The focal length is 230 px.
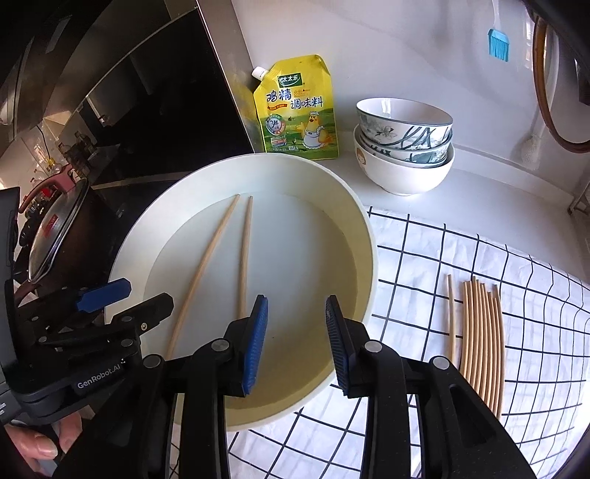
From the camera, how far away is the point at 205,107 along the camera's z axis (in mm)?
268

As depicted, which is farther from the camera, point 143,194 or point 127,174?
point 127,174

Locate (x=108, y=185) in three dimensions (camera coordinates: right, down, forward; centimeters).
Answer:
(-63.5, -22.2, 54.4)

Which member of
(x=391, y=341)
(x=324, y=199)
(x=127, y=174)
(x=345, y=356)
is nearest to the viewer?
(x=345, y=356)

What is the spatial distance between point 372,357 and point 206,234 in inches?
10.12

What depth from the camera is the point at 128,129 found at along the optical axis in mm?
342

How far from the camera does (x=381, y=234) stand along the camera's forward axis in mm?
248

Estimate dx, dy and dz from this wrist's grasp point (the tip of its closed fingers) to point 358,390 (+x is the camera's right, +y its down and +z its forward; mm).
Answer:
(20, 10, -65)

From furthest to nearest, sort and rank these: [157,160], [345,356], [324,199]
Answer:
[157,160] → [324,199] → [345,356]

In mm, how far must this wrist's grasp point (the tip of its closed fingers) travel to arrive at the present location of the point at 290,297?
83

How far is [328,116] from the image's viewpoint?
0.296m

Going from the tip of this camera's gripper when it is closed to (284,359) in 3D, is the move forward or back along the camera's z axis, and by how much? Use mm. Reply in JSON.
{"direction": "forward", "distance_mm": 52}

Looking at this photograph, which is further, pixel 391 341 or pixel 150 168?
pixel 150 168

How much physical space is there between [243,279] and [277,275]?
1.40 inches

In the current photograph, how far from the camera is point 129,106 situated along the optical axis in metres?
0.285

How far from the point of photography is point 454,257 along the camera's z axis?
21.4cm

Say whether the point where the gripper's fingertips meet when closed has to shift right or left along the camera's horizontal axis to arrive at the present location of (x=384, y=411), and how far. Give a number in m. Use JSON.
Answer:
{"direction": "right", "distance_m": 0.023}

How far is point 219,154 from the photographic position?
1.140ft

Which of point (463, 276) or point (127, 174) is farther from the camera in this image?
point (127, 174)

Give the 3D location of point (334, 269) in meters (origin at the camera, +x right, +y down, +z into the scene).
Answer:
(0.037, 0.017, 0.219)

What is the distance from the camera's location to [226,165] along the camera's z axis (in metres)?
0.265

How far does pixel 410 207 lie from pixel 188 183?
29.7 centimetres

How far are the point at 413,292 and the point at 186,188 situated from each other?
303mm

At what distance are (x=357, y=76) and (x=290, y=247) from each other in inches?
10.34

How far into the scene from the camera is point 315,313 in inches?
7.87

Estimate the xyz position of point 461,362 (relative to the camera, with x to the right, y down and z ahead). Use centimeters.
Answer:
(16.4, 11.0, 16.2)

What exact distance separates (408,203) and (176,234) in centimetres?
32.4
